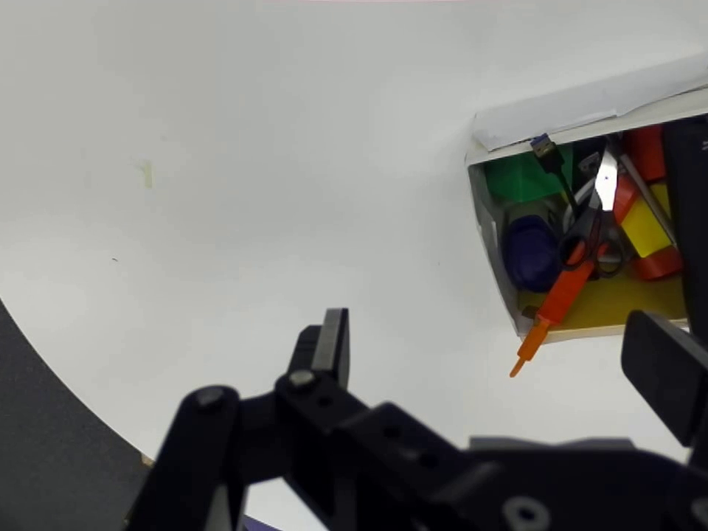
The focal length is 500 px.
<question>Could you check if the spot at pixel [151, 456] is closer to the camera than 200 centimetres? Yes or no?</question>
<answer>yes</answer>
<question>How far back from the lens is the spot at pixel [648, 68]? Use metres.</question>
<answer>0.373 metres.</answer>
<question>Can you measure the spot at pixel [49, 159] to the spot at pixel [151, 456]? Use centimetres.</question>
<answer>Around 66.1 centimetres.</answer>
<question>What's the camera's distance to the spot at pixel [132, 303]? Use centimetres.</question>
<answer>Depth: 73.9 centimetres.</answer>
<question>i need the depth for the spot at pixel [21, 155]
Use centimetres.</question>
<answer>About 62.2 centimetres from the camera.</answer>
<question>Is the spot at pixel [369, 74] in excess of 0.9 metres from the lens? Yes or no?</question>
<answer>no</answer>
